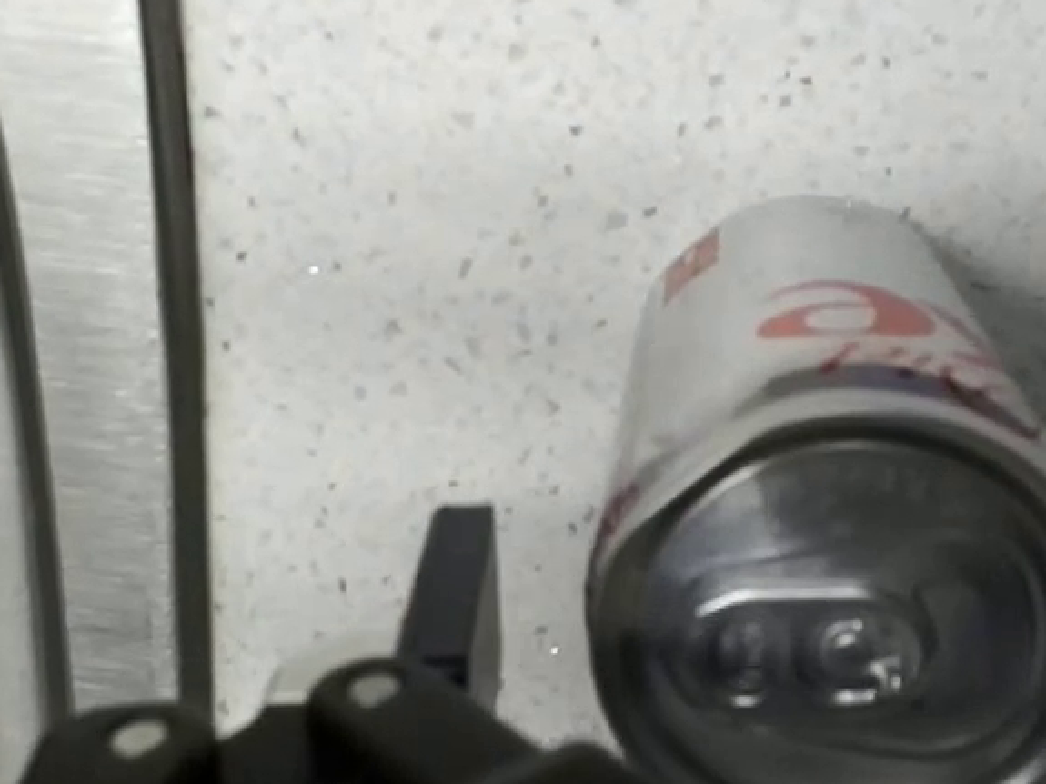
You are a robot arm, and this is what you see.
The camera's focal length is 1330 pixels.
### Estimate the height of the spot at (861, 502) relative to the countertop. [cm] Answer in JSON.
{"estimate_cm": 10.2}

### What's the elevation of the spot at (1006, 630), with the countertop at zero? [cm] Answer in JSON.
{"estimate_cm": 10.2}

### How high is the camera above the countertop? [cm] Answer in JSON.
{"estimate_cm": 22.6}

